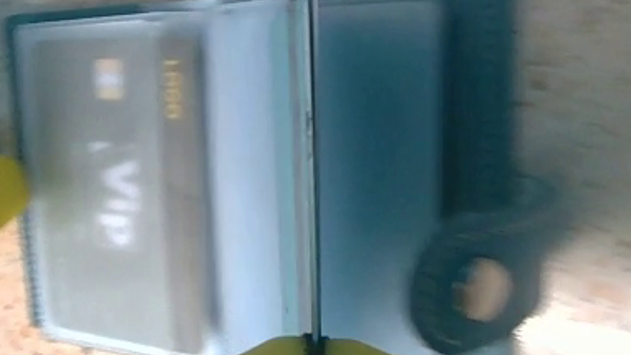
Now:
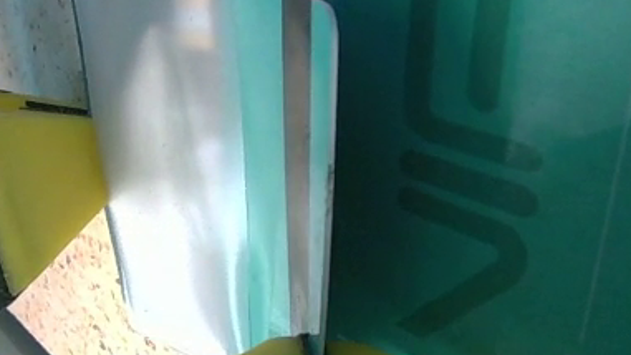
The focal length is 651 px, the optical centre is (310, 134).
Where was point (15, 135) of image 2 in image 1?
out of view
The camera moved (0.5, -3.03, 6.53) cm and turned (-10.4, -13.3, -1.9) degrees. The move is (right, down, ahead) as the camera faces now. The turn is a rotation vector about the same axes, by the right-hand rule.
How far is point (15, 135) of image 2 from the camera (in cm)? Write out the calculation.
In image 1: out of view, so can't triangulate
Estimated depth ≈ 12.3 cm
